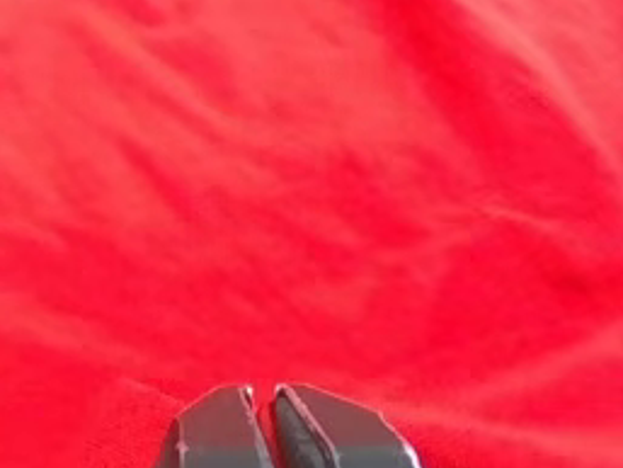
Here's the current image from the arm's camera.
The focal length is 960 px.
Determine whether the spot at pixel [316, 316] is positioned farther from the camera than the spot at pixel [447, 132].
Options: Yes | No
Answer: No
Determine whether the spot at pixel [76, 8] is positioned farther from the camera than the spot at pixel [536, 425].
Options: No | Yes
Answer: Yes
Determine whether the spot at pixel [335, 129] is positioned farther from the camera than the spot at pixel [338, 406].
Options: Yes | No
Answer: Yes
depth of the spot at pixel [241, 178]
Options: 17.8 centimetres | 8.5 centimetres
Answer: 17.8 centimetres
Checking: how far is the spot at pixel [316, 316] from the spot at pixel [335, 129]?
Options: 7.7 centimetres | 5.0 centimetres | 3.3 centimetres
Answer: 5.0 centimetres
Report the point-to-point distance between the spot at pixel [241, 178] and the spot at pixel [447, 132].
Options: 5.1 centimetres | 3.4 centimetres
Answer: 5.1 centimetres
